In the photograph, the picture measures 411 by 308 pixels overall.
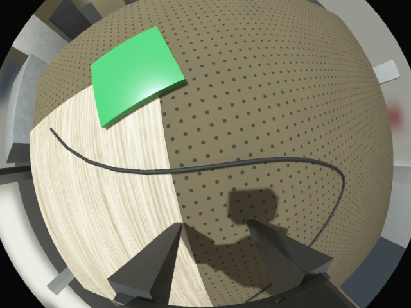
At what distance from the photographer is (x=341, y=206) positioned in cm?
12.7

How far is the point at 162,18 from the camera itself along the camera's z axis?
0.115 m

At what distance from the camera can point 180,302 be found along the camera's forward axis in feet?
0.400

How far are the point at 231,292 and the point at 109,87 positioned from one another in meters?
0.300

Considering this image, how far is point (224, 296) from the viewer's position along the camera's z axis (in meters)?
0.124

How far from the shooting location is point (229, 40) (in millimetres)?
118

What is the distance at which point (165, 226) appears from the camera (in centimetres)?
11.9

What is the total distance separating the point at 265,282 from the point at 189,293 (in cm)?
10.9

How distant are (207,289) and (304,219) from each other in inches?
6.16

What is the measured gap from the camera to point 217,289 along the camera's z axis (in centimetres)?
12.3

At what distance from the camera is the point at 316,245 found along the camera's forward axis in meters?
0.127

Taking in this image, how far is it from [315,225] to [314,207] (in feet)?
0.108

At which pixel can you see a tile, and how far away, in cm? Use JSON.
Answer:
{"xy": [133, 75], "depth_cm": 10.8}

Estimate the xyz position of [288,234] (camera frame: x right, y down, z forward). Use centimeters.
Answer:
(9.9, 9.6, 12.4)

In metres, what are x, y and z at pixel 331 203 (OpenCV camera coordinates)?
(0.173, 0.069, 0.126)
